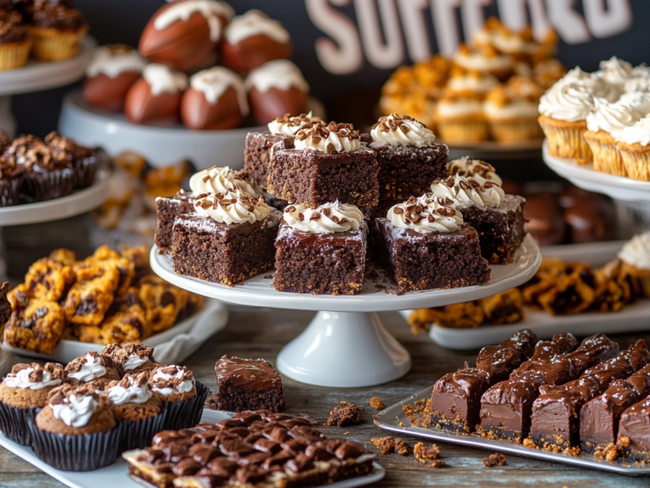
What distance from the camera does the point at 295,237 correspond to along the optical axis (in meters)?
2.59

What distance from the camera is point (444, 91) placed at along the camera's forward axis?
4475mm

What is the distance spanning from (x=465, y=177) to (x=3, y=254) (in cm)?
199

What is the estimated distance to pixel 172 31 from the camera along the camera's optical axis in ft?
13.2

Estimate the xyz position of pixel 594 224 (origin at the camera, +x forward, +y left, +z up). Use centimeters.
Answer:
(400, -121, 9)

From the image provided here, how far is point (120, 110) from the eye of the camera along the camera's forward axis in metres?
4.20

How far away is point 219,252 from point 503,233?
2.94 feet

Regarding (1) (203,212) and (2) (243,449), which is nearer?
(2) (243,449)

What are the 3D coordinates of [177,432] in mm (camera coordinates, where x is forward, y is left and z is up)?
(2283, 378, -481)

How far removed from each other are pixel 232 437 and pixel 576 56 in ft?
11.1

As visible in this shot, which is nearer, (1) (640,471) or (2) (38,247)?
(1) (640,471)

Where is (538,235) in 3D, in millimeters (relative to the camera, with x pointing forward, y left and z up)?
(3981, -954, 36)

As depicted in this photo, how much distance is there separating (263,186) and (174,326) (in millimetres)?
668

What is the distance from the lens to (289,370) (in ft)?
10.0

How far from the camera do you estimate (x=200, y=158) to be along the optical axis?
3.88m

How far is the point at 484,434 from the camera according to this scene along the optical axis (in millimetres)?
2486

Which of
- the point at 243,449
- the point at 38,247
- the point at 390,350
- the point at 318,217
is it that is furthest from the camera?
the point at 38,247

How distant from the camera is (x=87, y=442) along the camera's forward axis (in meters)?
2.27

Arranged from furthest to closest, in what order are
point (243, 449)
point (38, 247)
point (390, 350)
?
1. point (38, 247)
2. point (390, 350)
3. point (243, 449)

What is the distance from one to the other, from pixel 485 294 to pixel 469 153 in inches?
66.8

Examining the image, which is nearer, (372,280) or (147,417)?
(147,417)

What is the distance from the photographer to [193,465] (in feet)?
7.07

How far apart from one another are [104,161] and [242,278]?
1788 mm
